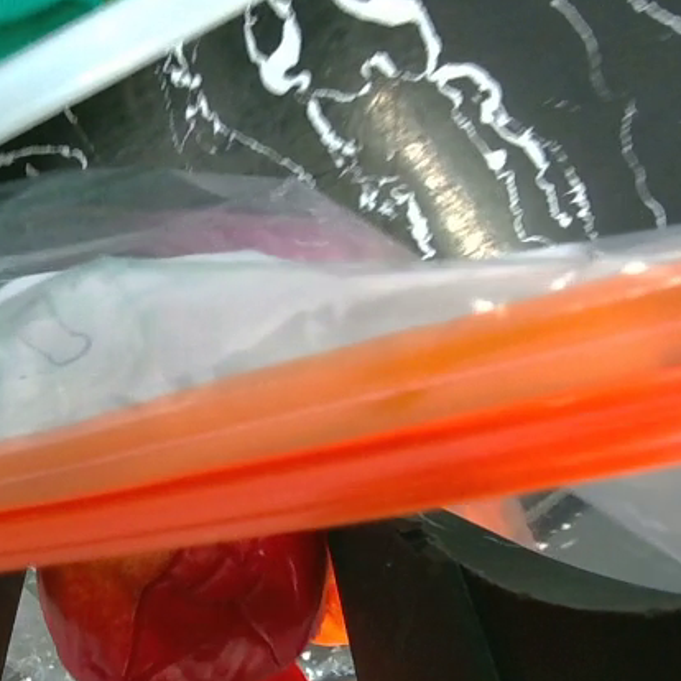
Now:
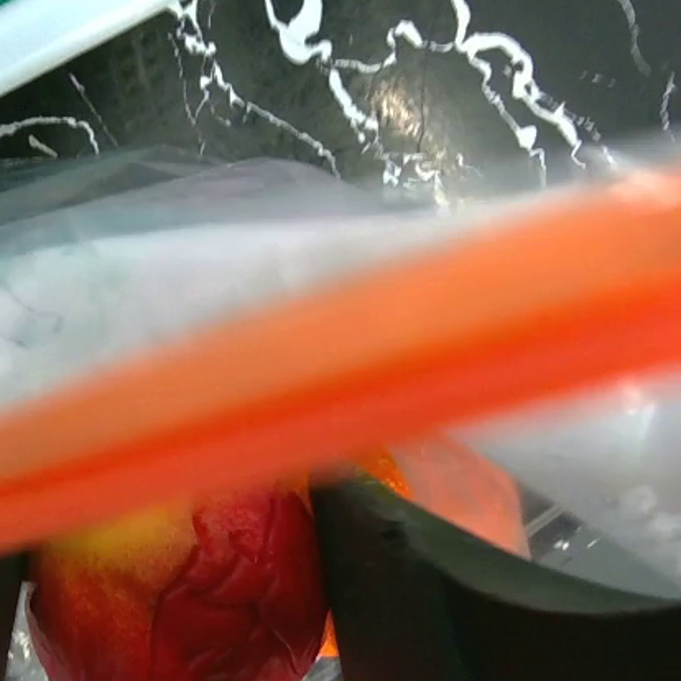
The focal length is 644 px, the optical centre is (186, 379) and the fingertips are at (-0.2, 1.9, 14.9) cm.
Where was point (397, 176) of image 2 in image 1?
[373, 199]
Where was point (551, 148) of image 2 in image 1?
[520, 170]
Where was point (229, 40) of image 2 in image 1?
[213, 72]
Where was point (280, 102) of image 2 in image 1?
[262, 130]
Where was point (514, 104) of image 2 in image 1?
[482, 129]
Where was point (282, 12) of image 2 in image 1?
[262, 46]
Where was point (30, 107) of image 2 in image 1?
[26, 137]
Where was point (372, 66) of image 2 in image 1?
[348, 96]
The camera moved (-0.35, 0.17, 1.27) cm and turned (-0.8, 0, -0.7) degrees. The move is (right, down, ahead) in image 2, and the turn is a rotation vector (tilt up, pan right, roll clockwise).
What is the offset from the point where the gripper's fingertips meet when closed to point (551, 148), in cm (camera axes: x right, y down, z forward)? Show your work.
Match in image 1: (520, 170)
Lens distortion: small
Corrected for the turn = (520, 170) rotated by (0.8, 0, 0.7) degrees = (524, 164)
Shift in x = 524 - 551 = -27 px
Pixels from centre = 524 - 186 = 338 px
Depth = (focal length · move right - pixels from centre · move ahead) / shift = (644 · (-0.35) - 338 · 1.27) / (-27) = (-225.4 - 429.26) / (-27) = -654.66 / (-27) = 24.2 cm
Right of the camera ≈ 13.9 cm
Down from the camera ≈ -8.8 cm
Offset = (right, down, depth) - fingertips = (13.9, -8.8, 24.2) - (-0.2, 1.9, 14.9) = (14.1, -10.7, 9.3) cm
Is that point where the fingertips would close? no
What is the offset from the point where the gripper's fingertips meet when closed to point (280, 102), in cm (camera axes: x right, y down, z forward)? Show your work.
Match in image 1: (262, 130)
Lens distortion: small
Corrected for the turn = (262, 130) rotated by (0.8, 0, 0.7) degrees = (266, 121)
Shift in y = 121 - 102 = 19 px
Pixels from centre = 121 - 379 = -258 px
Depth = (focal length · move down - pixels from centre · move ahead) / shift = (644 · 0.17 - (-258) · 1.27) / 19 = (109.48 - (-327.66)) / 19 = 437.14 / 19 = 23.0 cm
Right of the camera = (x - centre x) · depth / focal length = (280 - 186) · 23.0 / 644 = 3.4 cm
Down from the camera = (y - centre y) · depth / focal length = (102 - 379) · 23.0 / 644 = -9.9 cm
Offset = (right, down, depth) - fingertips = (3.4, -9.9, 23.0) - (-0.2, 1.9, 14.9) = (3.6, -11.8, 8.1) cm
Is that point where the fingertips would close? no
